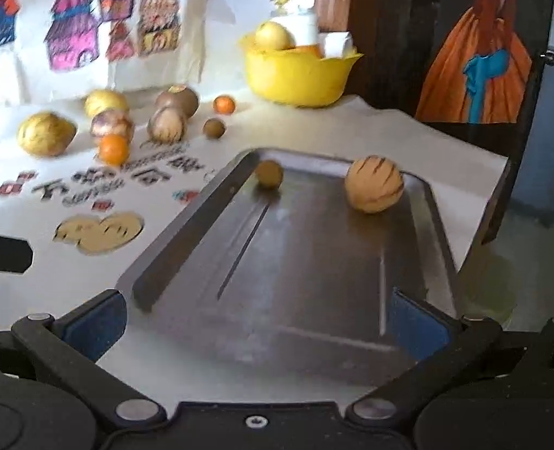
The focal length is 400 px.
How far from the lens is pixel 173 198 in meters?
0.35

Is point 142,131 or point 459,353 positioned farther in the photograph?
point 142,131

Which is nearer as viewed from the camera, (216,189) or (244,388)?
(244,388)

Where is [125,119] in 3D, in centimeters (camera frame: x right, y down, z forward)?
(-16.4, -11.3, 40.7)

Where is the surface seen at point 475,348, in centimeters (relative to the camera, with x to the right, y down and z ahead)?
(4.1, 2.6, 7.5)

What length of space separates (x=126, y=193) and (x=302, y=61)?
0.35 meters

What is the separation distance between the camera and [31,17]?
14.64 inches

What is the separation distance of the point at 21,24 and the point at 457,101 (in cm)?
107.4

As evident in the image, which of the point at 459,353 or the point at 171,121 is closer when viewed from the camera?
the point at 459,353

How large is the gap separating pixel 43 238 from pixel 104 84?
1.005 ft

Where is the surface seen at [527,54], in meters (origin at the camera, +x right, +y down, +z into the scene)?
(0.881, -0.569, 1.116)

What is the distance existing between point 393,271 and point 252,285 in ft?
0.34

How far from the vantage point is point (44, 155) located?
37.0 centimetres

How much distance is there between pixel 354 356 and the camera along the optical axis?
21.3cm

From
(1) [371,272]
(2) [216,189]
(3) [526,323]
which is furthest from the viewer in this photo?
(3) [526,323]

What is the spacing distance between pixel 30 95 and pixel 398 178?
16.71 inches

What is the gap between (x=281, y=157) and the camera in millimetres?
438

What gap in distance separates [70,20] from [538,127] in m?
1.89

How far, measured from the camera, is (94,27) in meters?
0.44

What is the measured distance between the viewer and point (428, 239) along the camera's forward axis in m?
0.31

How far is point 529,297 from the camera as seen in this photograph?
1.27 m

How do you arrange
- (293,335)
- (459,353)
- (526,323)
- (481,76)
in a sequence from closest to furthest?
(459,353)
(293,335)
(481,76)
(526,323)

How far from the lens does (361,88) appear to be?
0.83 m
